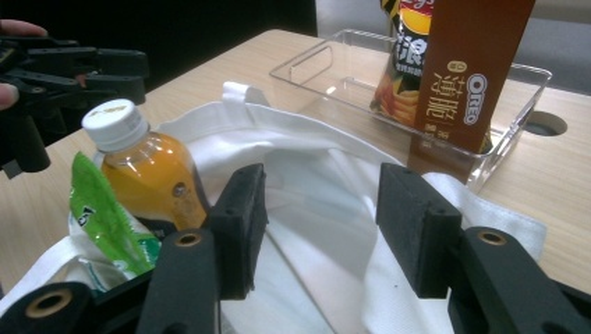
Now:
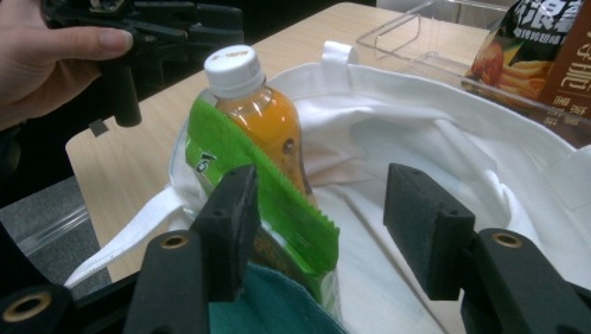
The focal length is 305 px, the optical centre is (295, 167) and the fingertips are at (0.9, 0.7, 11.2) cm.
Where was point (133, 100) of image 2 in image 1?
[38, 146]
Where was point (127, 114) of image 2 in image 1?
[32, 161]
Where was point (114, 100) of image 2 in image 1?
[14, 148]
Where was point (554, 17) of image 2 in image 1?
[420, 55]
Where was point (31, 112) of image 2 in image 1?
out of view
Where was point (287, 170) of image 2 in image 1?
[178, 213]
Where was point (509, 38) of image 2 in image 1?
[394, 70]
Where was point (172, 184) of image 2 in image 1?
[69, 233]
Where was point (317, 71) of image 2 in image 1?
[221, 109]
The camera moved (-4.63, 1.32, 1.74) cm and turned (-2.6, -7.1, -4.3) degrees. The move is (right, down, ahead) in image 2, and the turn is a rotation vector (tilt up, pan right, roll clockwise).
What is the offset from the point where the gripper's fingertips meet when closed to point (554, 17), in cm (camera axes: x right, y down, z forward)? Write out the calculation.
Match in image 1: (420, 55)
Lens distortion: small
Without the rotation = (420, 55) rotated by (2.6, 7.1, 4.3) degrees = (479, 43)
Disparity in x = 479 − 554 = -75 px
Pixels from centre = 479 − 295 = 184 px
Depth = (focal length × move right − pixels from centre × move ahead) ÷ disparity = (305 × (-4.63) − 184 × 1.74) ÷ (-75) = (-1412.15 − 320.16) ÷ (-75) = -1732.31 ÷ (-75) = 23.1 cm
Right of the camera ≈ 19.8 cm
Down from the camera ≈ -11.5 cm
Offset = (right, down, depth) − fingertips = (19.8, -11.5, 23.1) − (0.9, 0.7, 11.2) = (18.9, -12.2, 11.9) cm
Between the fingers? no
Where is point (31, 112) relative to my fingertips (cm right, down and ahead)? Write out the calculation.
Match in image 1: out of view, so can't triangulate
Estimated depth ≈ 24.0 cm
Right of the camera ≈ -21.0 cm
Down from the camera ≈ -4.4 cm
Offset = (right, down, depth) − fingertips = (-21.0, -4.4, 24.0) − (0.9, 0.7, 11.2) = (-21.9, -5.1, 12.8) cm
Between the fingers? no
